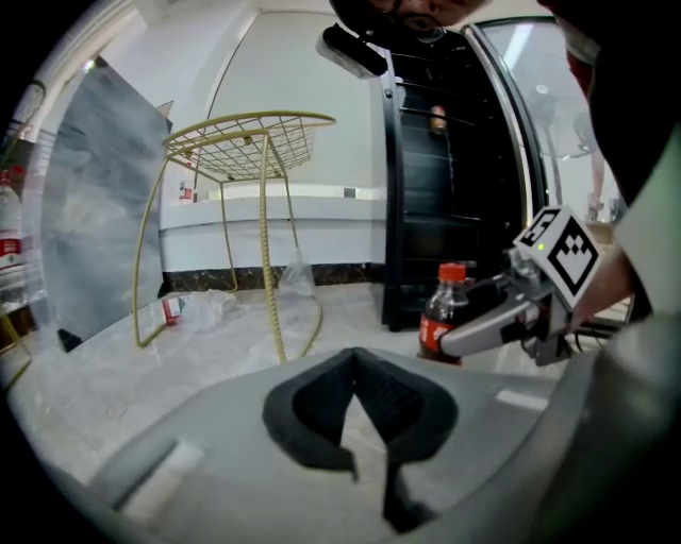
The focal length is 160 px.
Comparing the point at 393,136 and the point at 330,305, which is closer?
the point at 393,136

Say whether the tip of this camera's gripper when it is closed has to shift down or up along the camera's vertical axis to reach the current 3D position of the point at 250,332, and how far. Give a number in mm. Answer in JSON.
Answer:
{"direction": "down", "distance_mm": 93}

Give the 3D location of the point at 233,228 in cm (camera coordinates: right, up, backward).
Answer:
(-45.7, 16.1, -56.6)

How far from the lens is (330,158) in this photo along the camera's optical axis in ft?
2.68

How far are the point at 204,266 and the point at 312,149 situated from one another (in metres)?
0.81

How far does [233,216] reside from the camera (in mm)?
548

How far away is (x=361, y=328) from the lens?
14.33 inches

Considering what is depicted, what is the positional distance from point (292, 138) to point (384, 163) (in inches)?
31.44

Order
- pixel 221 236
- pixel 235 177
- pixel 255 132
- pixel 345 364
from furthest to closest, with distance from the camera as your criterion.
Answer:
pixel 221 236, pixel 235 177, pixel 255 132, pixel 345 364

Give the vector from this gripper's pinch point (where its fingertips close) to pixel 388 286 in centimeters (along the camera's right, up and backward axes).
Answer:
(7.6, 1.8, -20.4)

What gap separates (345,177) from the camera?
859 millimetres

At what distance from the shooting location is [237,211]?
549 millimetres

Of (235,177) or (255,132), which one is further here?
(235,177)

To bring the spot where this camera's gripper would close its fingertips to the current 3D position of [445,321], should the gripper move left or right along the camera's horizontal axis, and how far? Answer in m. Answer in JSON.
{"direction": "right", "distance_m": 0.095}

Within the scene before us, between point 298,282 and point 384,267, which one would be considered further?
point 298,282

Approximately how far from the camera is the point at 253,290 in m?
0.61

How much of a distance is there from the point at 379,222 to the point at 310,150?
748 mm

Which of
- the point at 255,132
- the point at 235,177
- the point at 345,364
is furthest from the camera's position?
the point at 235,177

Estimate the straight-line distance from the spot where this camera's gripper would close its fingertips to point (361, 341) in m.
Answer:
0.23

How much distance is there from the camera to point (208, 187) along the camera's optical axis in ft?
2.26

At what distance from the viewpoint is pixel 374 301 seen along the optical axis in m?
0.52

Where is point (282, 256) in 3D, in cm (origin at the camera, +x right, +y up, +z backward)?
(-26.6, 5.0, -64.1)

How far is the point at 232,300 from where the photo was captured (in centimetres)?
39.4

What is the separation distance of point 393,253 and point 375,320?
19.2 centimetres

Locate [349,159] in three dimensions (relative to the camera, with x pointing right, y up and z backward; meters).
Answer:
(0.017, 0.641, -0.843)

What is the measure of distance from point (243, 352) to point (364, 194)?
3.058ft

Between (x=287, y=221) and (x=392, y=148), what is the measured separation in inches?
19.16
